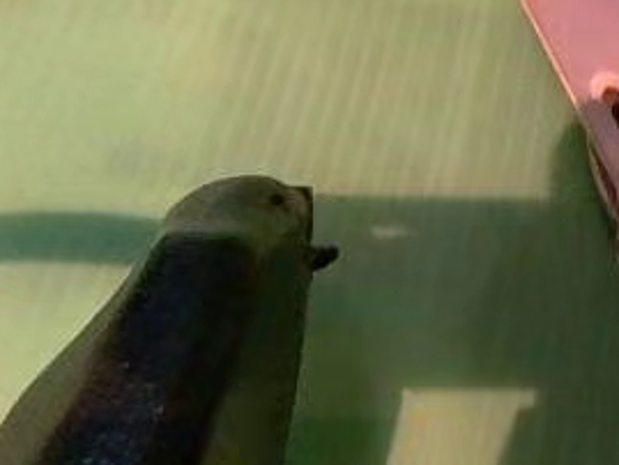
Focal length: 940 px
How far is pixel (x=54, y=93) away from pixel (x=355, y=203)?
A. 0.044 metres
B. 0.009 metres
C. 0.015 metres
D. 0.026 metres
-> A
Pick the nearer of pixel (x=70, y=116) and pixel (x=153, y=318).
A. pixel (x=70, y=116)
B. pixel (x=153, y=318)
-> B
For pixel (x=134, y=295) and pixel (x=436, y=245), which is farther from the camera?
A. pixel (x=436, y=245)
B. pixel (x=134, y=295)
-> A
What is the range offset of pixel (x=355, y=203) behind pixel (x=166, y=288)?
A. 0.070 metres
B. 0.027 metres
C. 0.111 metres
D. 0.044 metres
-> D
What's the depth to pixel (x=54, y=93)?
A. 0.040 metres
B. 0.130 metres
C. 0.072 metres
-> B
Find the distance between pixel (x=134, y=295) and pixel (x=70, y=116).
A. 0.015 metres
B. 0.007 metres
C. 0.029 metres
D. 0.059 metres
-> D
